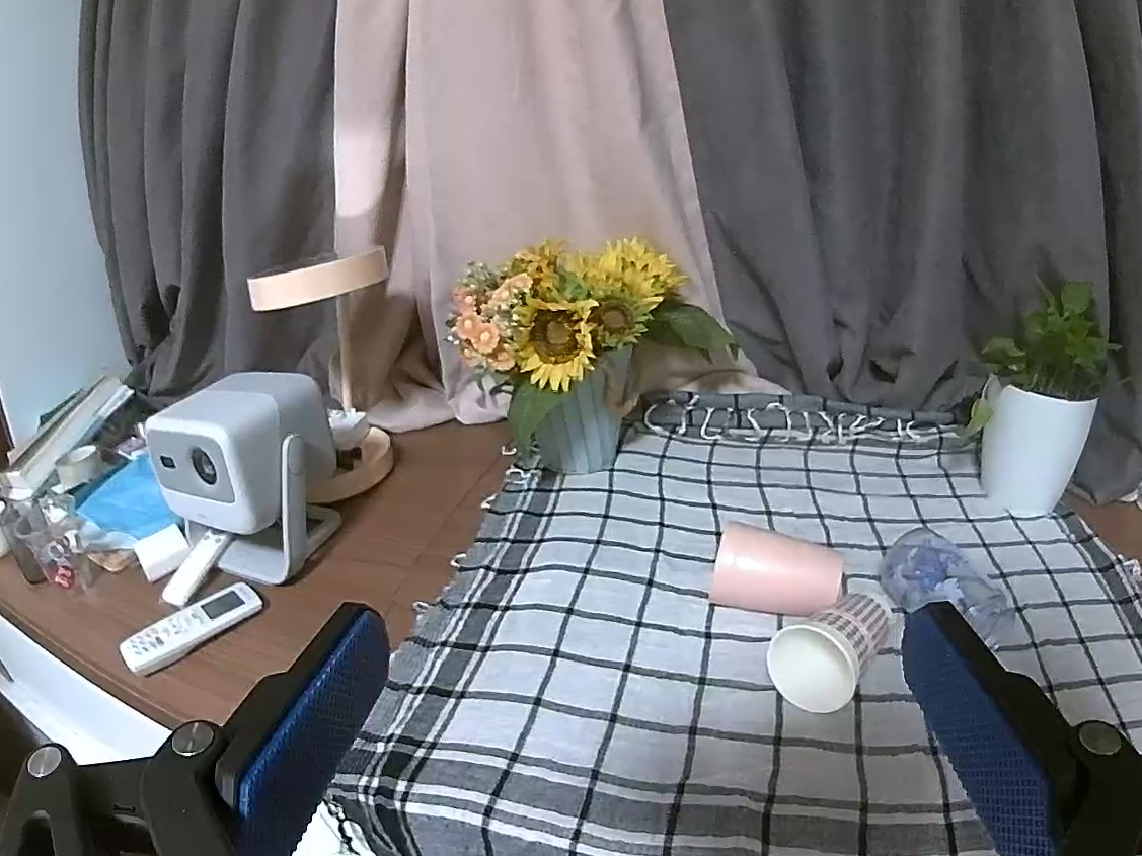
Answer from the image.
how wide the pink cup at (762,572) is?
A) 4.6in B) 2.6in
B
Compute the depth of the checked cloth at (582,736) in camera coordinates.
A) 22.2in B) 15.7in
B
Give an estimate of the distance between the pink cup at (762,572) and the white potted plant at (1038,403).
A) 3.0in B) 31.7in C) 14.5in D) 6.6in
C
